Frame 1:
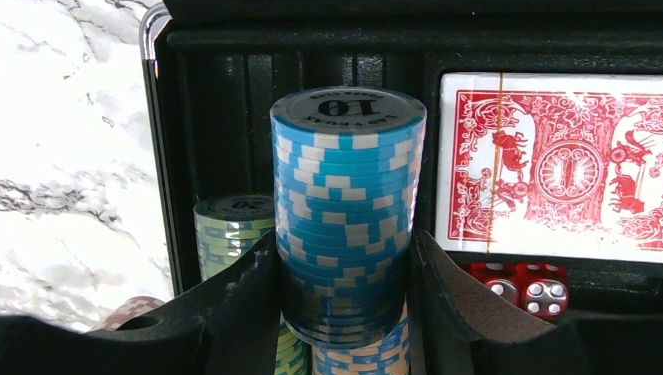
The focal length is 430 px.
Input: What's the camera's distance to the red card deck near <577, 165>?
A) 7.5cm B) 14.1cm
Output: B) 14.1cm
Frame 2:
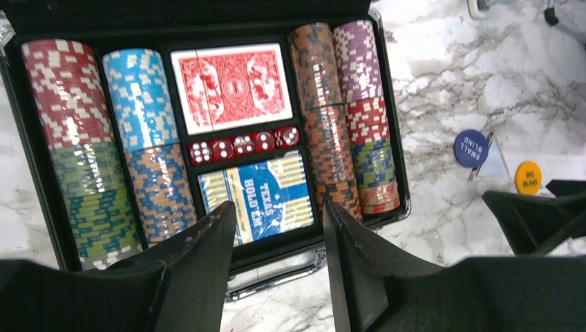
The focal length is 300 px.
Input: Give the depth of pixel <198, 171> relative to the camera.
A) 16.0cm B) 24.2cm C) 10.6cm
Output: B) 24.2cm
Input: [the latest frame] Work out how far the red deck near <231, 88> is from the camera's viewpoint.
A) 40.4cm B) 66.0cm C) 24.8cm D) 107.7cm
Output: C) 24.8cm
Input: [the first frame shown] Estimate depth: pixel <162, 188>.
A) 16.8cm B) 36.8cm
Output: A) 16.8cm
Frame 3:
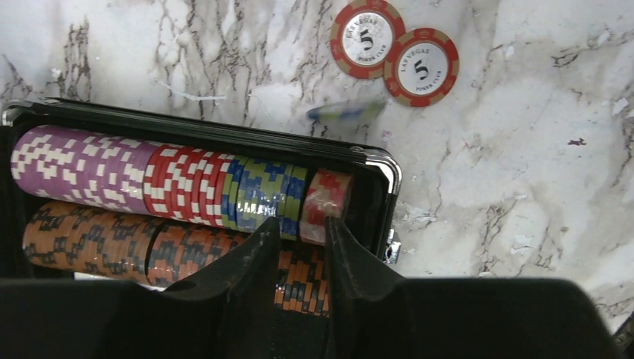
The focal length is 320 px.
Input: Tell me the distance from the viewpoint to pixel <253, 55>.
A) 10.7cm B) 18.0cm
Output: B) 18.0cm
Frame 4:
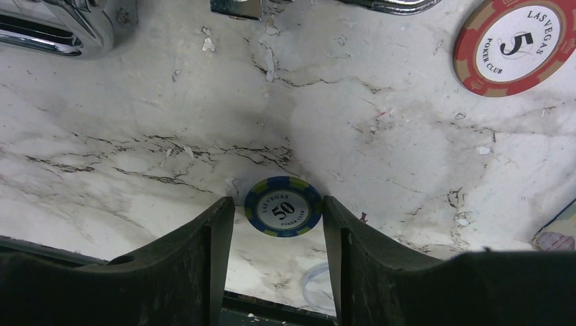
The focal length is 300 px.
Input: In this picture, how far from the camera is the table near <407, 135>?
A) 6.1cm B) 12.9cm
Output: B) 12.9cm
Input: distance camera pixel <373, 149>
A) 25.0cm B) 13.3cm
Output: B) 13.3cm
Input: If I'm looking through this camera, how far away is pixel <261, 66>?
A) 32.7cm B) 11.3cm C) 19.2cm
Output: B) 11.3cm
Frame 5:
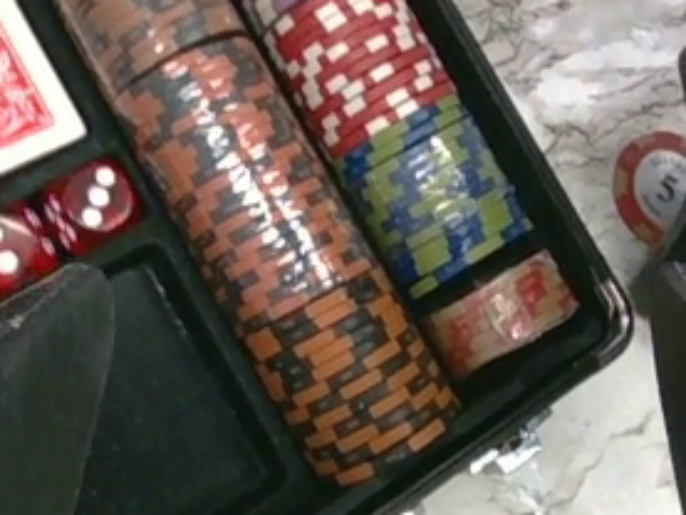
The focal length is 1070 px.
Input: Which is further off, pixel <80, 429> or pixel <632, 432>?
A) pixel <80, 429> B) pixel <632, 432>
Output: B) pixel <632, 432>
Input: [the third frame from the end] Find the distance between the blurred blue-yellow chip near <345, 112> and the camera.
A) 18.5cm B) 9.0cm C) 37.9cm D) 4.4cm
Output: A) 18.5cm
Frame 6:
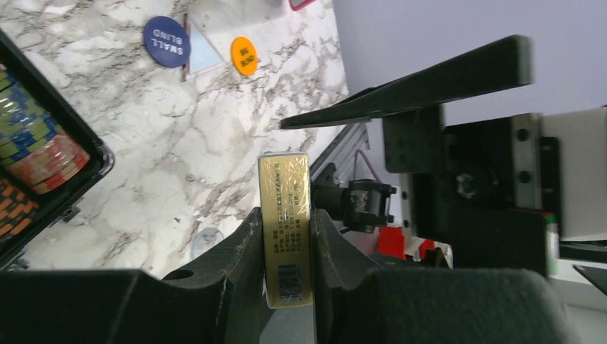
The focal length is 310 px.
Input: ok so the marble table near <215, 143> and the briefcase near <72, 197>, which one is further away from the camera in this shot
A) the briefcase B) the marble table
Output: B) the marble table
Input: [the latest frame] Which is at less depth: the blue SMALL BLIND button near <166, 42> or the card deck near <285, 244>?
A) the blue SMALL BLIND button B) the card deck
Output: B) the card deck
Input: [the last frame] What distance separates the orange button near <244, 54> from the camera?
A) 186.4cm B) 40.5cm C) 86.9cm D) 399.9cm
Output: B) 40.5cm
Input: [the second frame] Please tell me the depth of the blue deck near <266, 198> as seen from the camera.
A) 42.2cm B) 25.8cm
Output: B) 25.8cm
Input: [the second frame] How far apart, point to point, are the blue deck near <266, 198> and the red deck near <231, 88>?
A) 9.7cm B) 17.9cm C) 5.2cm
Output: A) 9.7cm
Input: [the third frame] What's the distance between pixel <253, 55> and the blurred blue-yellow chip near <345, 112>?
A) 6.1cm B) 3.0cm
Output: A) 6.1cm
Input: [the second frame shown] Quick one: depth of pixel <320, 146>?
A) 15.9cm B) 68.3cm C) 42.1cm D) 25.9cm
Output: D) 25.9cm
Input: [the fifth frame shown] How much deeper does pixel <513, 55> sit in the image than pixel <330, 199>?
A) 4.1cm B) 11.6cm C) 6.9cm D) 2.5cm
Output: C) 6.9cm
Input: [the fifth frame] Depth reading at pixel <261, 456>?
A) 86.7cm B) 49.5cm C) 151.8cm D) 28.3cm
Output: D) 28.3cm
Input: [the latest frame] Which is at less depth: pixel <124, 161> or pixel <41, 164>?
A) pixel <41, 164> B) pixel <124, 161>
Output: A) pixel <41, 164>
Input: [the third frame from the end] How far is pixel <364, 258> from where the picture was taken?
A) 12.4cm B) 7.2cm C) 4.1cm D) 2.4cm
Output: B) 7.2cm
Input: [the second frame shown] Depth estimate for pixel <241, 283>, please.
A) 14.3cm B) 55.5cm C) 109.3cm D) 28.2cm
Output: D) 28.2cm
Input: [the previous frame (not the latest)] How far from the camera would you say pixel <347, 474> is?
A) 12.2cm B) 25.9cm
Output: B) 25.9cm
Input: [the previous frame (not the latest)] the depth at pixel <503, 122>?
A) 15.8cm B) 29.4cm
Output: B) 29.4cm
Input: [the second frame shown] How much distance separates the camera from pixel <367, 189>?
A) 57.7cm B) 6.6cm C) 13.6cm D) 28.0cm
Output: D) 28.0cm
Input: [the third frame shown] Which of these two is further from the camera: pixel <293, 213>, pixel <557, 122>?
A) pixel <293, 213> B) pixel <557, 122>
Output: B) pixel <557, 122>
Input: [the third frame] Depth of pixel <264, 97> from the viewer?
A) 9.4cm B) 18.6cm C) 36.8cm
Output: B) 18.6cm
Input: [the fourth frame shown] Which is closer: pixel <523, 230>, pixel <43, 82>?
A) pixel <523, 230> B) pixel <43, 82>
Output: B) pixel <43, 82>
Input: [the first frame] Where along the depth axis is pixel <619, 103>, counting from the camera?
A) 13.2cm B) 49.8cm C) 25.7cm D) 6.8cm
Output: A) 13.2cm
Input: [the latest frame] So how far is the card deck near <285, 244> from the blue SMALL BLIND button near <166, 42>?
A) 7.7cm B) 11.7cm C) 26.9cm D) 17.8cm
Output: C) 26.9cm
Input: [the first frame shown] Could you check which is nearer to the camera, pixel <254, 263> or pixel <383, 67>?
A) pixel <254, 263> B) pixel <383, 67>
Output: A) pixel <254, 263>
